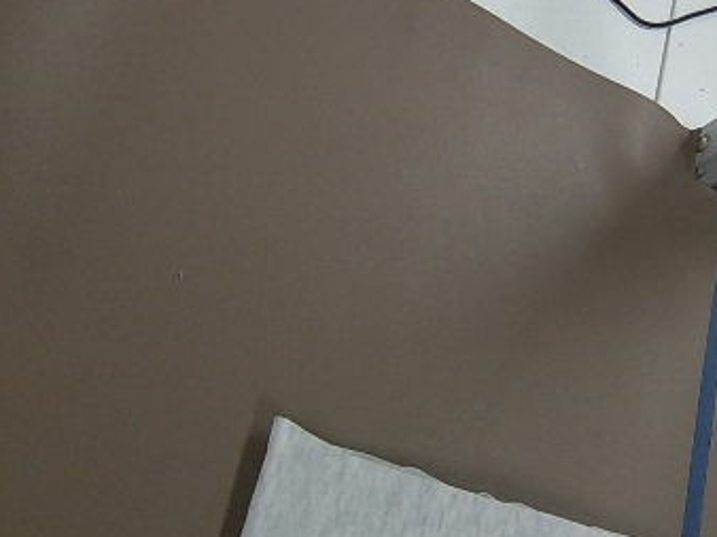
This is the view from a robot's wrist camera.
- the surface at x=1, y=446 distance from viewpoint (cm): 32.9
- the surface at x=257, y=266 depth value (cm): 38.4
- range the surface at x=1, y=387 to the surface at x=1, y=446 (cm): 1.9
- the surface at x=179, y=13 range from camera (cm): 40.7
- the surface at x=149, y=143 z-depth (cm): 38.4
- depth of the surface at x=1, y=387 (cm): 33.5
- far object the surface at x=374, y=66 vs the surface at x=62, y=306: surface at x=374, y=66
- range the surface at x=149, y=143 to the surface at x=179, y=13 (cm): 6.0
